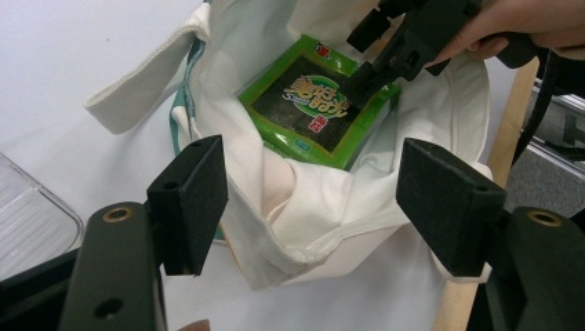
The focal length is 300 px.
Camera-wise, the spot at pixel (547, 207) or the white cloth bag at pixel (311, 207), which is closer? the white cloth bag at pixel (311, 207)
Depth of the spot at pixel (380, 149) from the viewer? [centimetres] 25.8 centimetres
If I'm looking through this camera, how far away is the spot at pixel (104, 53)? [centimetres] 28.4 centimetres
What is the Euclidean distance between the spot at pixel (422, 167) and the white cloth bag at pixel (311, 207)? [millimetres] 100 millimetres
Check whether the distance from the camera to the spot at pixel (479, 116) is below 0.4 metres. yes
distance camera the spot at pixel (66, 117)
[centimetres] 24.4 centimetres
